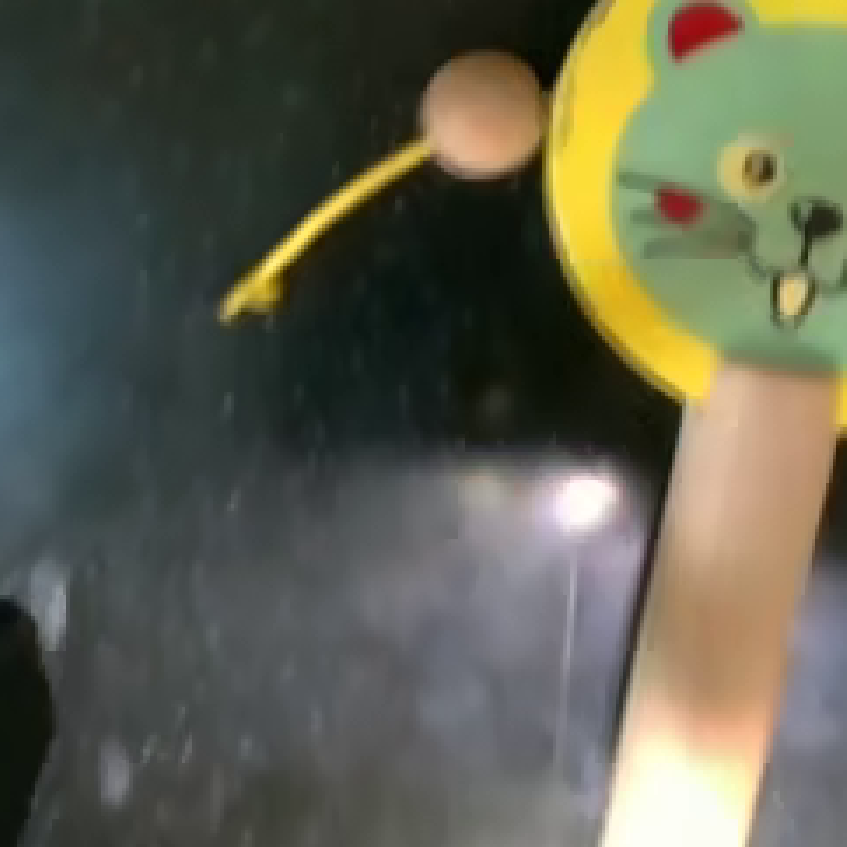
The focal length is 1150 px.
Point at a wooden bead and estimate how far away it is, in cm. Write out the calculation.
Position in the image: (481, 99)
Edges: (421, 115), (544, 115)
Span in pixels = 544 − 421 = 123 px
Real span ≈ 1.2 cm
Depth = focal length × real span ÷ span in pixels = 1150 × 1.2 ÷ 123 = 11.2 cm
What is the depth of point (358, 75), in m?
0.121
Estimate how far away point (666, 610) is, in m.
0.114
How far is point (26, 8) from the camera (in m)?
0.122
